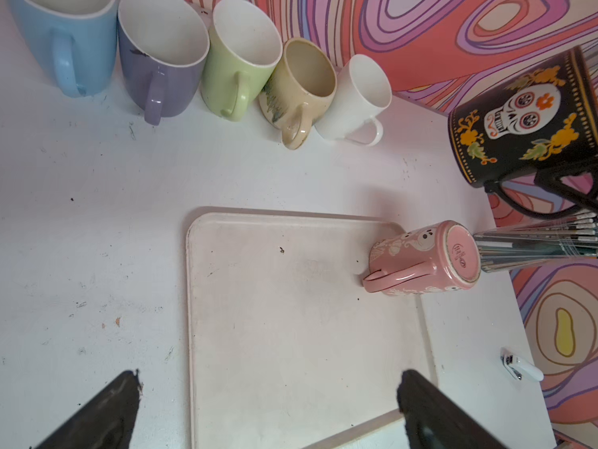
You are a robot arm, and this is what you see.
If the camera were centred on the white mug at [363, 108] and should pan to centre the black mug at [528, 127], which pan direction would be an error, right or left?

left

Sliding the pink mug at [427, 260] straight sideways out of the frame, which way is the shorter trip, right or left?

right

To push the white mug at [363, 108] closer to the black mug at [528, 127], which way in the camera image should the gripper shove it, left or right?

right

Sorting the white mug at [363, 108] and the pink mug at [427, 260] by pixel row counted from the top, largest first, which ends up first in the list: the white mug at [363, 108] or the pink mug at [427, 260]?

the pink mug

